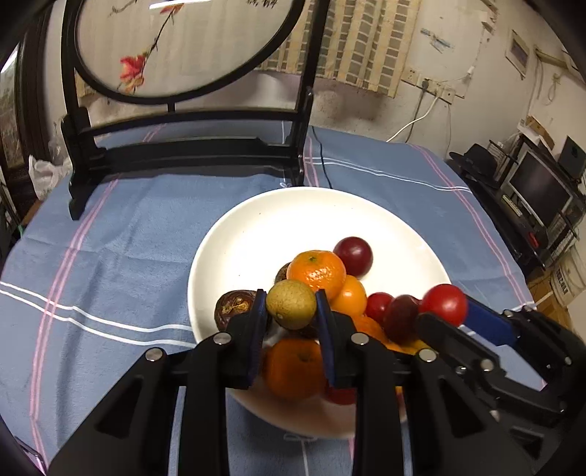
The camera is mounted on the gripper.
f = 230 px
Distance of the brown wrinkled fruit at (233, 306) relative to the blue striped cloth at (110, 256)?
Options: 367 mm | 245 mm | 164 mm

164 mm

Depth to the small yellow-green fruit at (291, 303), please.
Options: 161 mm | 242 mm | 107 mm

107 mm

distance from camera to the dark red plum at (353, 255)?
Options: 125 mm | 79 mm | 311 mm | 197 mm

197 mm

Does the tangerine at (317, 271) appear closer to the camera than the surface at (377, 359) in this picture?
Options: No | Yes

No

